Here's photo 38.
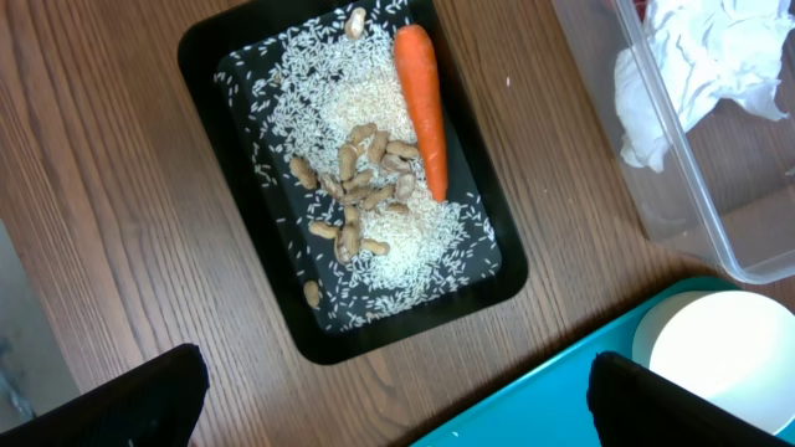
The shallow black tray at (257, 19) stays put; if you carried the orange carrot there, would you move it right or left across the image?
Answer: left
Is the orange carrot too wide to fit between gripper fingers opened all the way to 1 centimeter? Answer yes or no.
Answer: yes
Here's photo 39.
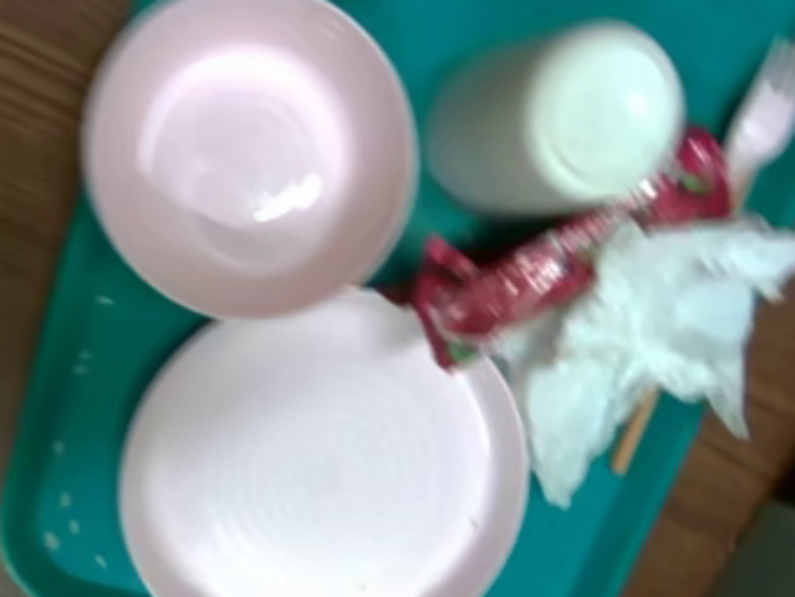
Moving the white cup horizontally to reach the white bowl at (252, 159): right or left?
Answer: left
